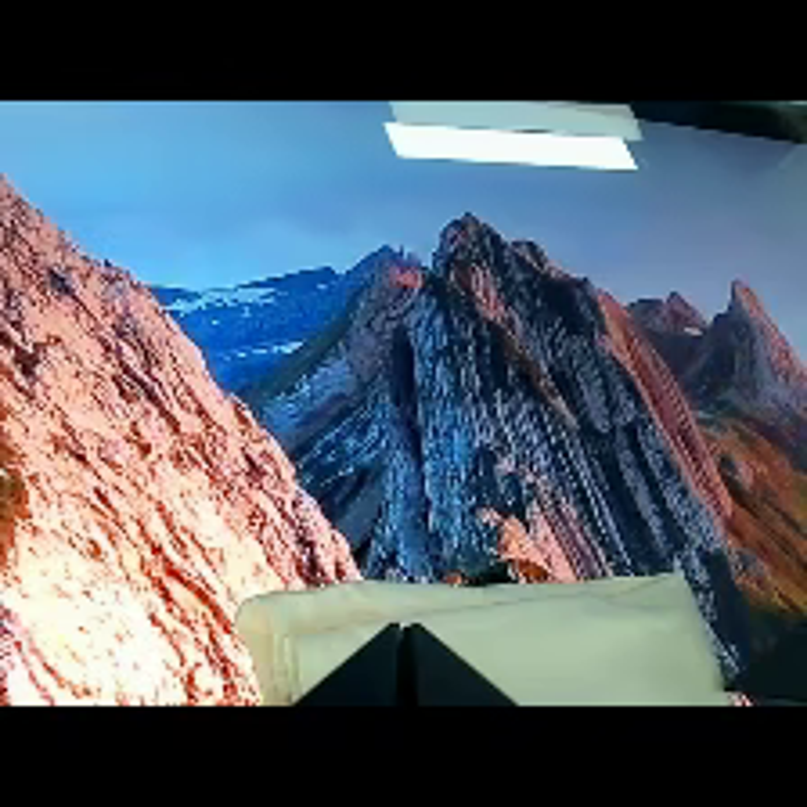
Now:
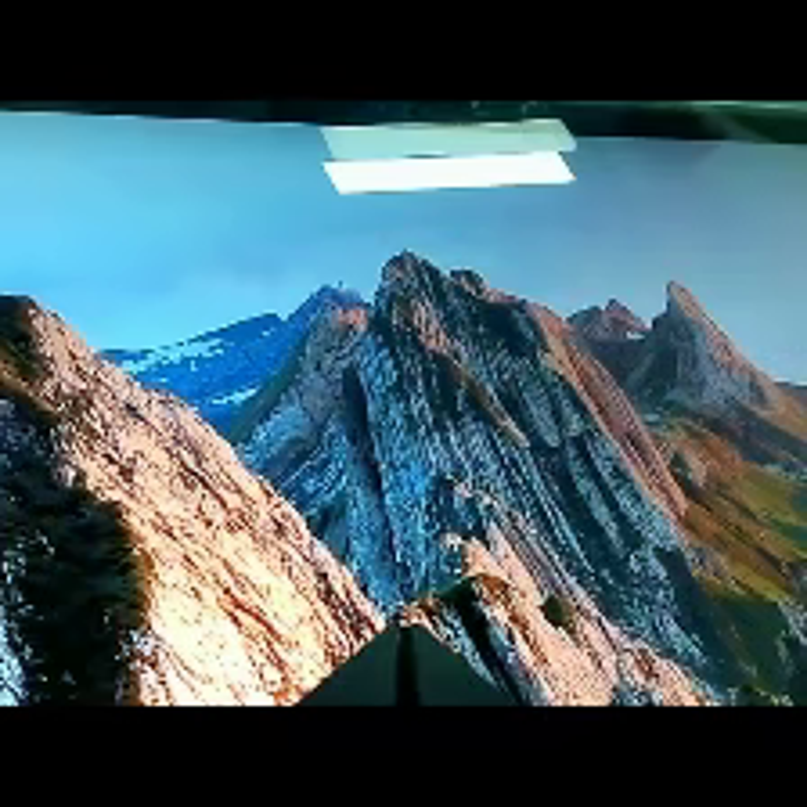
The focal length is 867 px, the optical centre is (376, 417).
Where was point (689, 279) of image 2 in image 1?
[745, 282]
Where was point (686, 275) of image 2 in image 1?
[742, 278]
